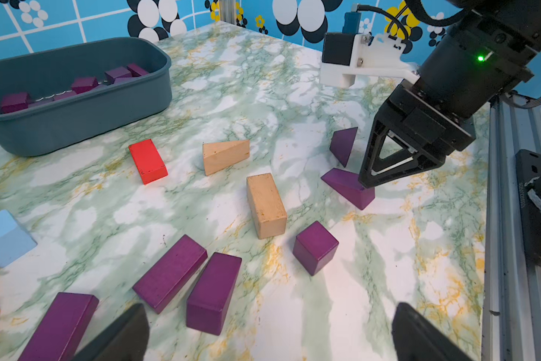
- Sliding the purple bar toward the purple wedge? Push it left or right, as the camera sees it?
= right
- Sweeping your eyes left to right across the picture, which one do you see second, the purple wedge or the purple bar?
= the purple wedge
